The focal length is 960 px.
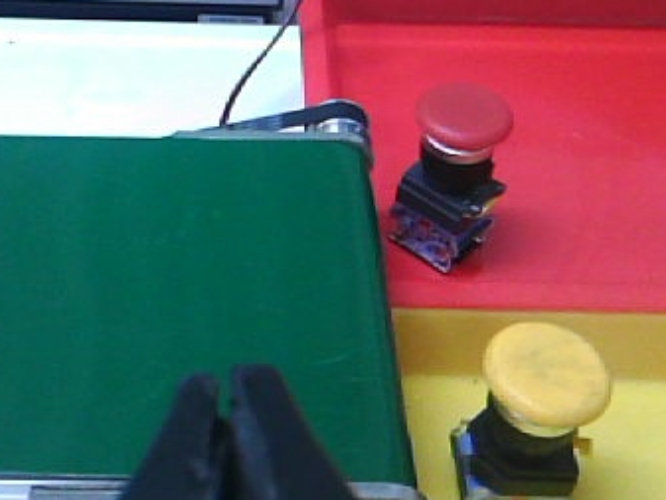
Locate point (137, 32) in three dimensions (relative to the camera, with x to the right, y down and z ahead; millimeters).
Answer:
(-113, -126, 548)

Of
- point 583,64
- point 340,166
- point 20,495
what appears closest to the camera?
point 20,495

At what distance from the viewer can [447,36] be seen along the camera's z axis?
559 mm

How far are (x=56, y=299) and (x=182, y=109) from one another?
0.20 m

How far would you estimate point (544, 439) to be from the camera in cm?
31.2

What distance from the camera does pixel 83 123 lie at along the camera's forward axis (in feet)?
1.60

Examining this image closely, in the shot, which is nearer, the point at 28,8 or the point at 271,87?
the point at 271,87

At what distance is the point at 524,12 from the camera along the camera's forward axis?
0.56 meters

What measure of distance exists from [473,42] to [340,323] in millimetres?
284

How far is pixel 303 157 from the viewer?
377 mm

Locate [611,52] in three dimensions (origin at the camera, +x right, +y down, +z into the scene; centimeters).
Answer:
(15.6, -11.2, 56.0)

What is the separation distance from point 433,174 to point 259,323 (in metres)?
0.12

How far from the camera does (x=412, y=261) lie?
1.425 feet

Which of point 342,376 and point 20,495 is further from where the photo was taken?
point 342,376

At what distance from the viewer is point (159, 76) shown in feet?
1.71

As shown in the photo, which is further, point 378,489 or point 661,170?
point 661,170

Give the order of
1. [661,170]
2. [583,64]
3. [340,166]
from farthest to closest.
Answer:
[583,64], [661,170], [340,166]

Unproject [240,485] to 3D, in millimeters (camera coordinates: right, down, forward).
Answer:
(-9, 21, 90)

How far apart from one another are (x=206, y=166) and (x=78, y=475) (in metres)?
0.13

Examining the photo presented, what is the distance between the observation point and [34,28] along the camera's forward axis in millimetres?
541

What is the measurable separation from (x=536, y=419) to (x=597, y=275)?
0.16 m

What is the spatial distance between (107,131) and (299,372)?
22.8 centimetres

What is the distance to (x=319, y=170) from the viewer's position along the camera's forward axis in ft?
1.22
